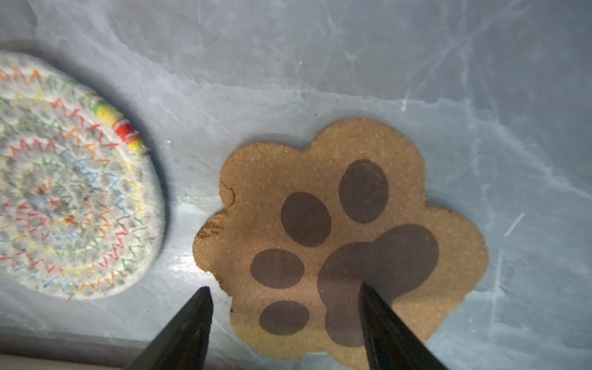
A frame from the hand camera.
The z-distance from the camera to the point at (x=216, y=19) is 8 centimetres.
The estimated depth of the paw-shaped coaster near (x=320, y=230) from the camera is 9 centimetres.
Looking through the camera, the point at (x=220, y=330) is about 12 centimetres away.
The direct distance between the paw-shaped coaster near (x=320, y=230) and the point at (x=419, y=146) works out to 5 centimetres.
Measured from the camera, the point at (x=400, y=82) is 8 centimetres away.
The scene depth at the point at (x=488, y=188) is 9 centimetres.
The distance from the camera to the point at (x=424, y=298) is 10 centimetres.
The depth of the point at (x=419, y=146) is 8 centimetres.
